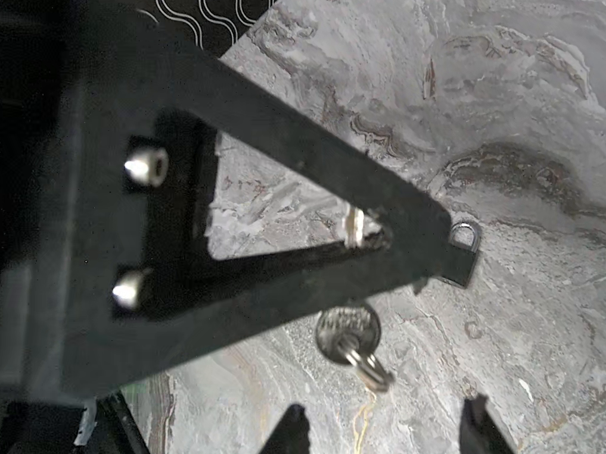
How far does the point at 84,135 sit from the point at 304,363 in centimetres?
30.2

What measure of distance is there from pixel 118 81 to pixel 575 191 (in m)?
0.329

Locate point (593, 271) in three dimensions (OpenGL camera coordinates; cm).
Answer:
(21.4, -3.1, -26.1)

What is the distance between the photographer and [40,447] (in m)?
0.377

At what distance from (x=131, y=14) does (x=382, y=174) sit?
5.1cm

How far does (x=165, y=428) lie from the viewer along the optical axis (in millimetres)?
385

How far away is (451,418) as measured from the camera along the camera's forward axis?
0.277m

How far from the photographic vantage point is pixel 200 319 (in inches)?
3.32

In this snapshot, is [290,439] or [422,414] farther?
[422,414]

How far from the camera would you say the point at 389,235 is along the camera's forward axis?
0.088 metres

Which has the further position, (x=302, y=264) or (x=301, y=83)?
(x=301, y=83)

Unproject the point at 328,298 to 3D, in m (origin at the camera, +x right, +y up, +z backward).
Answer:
(0.006, -0.014, -0.089)

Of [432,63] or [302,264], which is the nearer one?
[302,264]

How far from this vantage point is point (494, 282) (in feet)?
0.963

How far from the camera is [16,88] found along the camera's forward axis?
6.8cm

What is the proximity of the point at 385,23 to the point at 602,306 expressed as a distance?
0.366 metres

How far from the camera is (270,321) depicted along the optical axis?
8.8 centimetres
